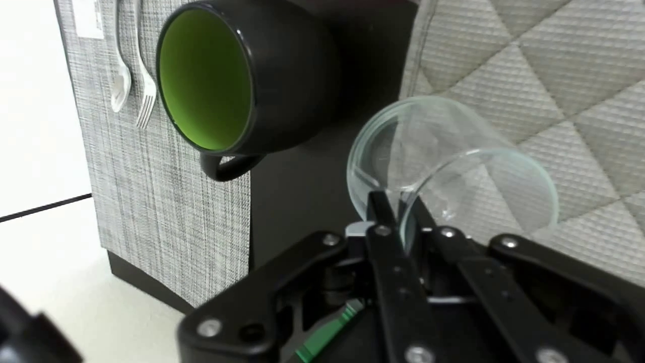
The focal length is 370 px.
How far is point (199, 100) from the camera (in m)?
0.252
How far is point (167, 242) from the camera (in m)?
0.501
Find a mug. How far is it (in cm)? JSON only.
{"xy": [271, 80], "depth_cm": 20.4}
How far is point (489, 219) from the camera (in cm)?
24.4
